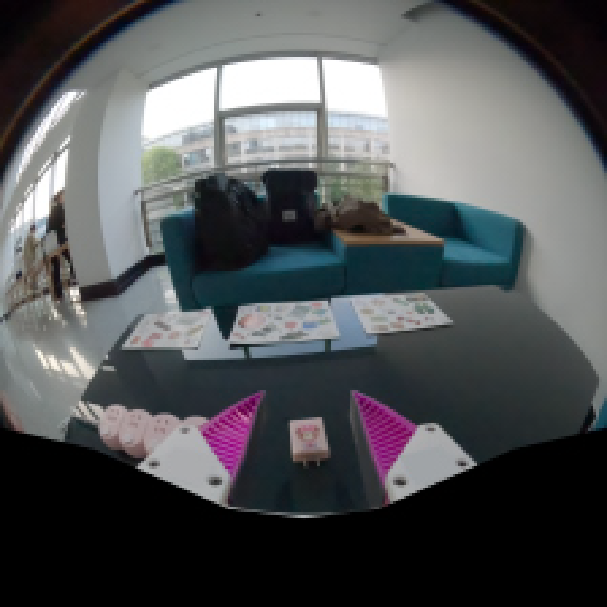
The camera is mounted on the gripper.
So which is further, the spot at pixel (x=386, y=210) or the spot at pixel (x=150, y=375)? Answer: The spot at pixel (x=386, y=210)
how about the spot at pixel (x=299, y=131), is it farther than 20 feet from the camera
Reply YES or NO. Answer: NO
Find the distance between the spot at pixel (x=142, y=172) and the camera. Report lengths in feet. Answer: Roughly 7 feet
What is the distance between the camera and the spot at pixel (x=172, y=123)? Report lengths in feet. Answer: Roughly 7 feet
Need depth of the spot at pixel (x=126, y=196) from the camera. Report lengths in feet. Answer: Roughly 7 feet
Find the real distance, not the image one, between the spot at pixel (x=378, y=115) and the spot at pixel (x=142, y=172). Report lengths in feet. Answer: Roughly 11 feet
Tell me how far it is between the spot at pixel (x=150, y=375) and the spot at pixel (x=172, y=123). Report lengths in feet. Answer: Roughly 11 feet
